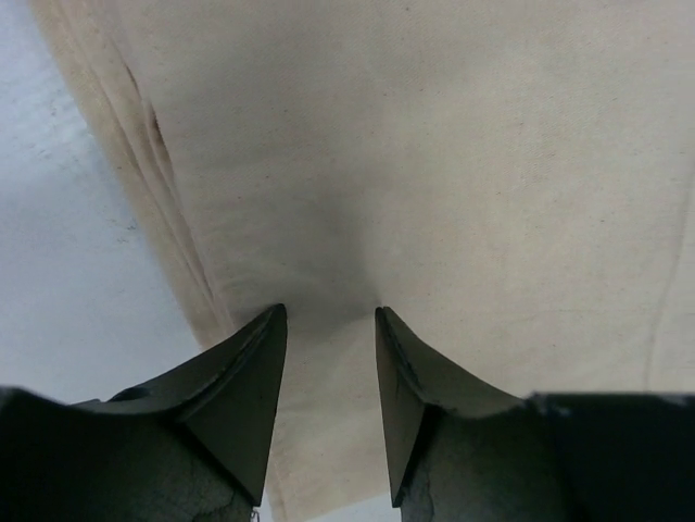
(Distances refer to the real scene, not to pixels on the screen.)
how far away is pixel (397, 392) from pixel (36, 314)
122 millimeters.
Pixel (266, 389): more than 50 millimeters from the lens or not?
Yes.
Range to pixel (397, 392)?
96 millimeters.
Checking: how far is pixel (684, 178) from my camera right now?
166 millimeters.
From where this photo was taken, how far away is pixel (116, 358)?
153 millimeters.
